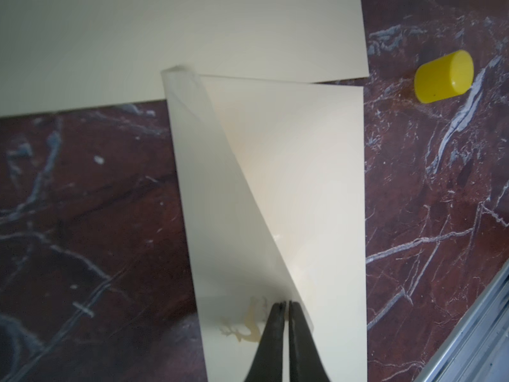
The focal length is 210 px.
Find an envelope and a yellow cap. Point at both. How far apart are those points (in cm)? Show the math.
Envelope: pixel (270, 146), depth: about 11.4 cm
Yellow cap: pixel (443, 77), depth: about 13.8 cm
Gap in the image plane: about 11.9 cm
Depth gap = 13.8 - 11.4 = 2.4 cm
Total distance = sqrt(gap in the image plane^2 + depth gap^2) = sqrt(11.9^2 + 2.4^2) = 12.1 cm
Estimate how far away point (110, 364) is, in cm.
9.5
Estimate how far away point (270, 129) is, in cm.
11.3
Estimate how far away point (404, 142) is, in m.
0.157
